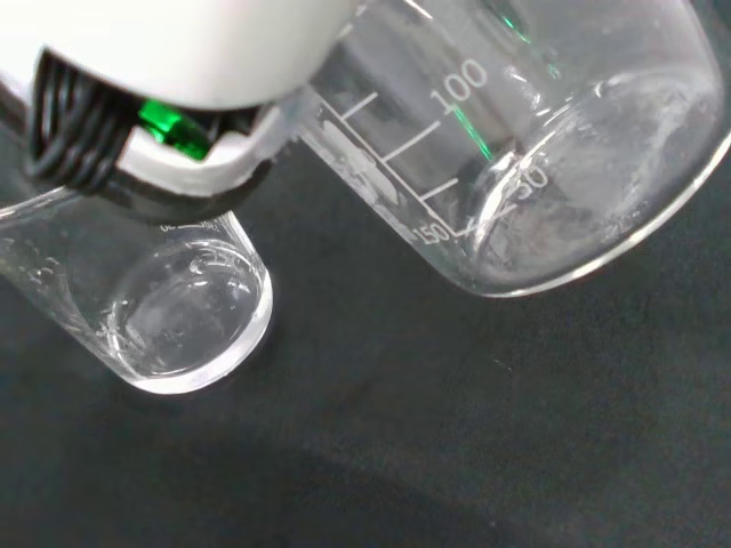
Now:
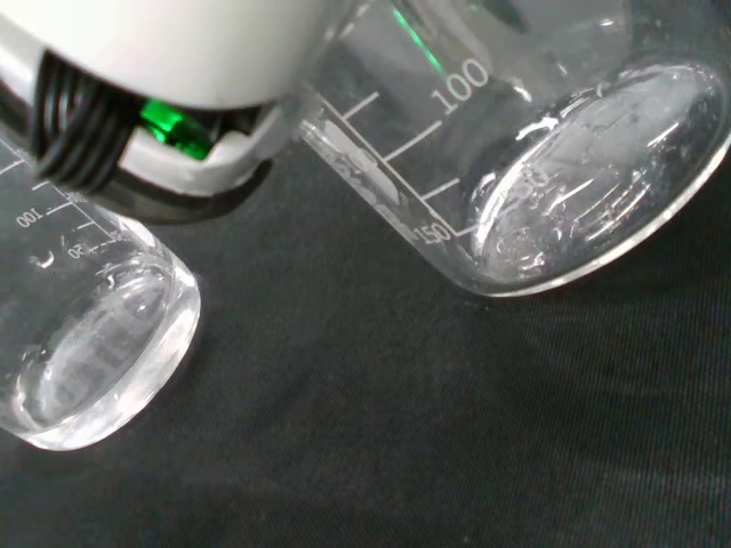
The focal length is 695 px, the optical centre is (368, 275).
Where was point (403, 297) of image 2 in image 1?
[448, 338]
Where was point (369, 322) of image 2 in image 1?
[421, 351]
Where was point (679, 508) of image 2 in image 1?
[623, 526]
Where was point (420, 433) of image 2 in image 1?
[462, 445]
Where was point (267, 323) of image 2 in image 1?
[334, 328]
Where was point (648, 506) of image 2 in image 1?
[606, 521]
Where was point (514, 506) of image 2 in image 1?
[525, 507]
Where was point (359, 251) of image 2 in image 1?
[410, 287]
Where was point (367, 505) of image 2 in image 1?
[424, 487]
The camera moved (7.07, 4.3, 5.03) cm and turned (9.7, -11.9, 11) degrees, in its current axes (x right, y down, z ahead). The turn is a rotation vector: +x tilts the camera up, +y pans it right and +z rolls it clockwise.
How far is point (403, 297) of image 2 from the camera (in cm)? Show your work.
Same point in image 1: (448, 338)
Lens distortion: small
Without the rotation = (448, 338) rotated by (-9.7, 11.9, -11) degrees = (628, 433)
Parallax in x = 628 - 403 = 225 px
Pixels from centre = 628 - 368 = 260 px
Depth = (focal length * move right - pixels from centre * move ahead) / parallax = (695 * 7.07 - 260 * 5.03) / 225 = (4913.65 - 1307.8) / 225 = 3605.85 / 225 = 16.0 cm
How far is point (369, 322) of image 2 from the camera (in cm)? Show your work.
Same point in image 1: (421, 351)
Lens distortion: small
Without the rotation = (421, 351) rotated by (-9.7, 11.9, -11) degrees = (601, 452)
Parallax in x = 601 - 369 = 232 px
Pixels from centre = 601 - 368 = 233 px
Depth = (focal length * move right - pixels from centre * move ahead) / parallax = (695 * 7.07 - 233 * 5.03) / 232 = (4913.65 - 1171.99) / 232 = 3741.66 / 232 = 16.1 cm
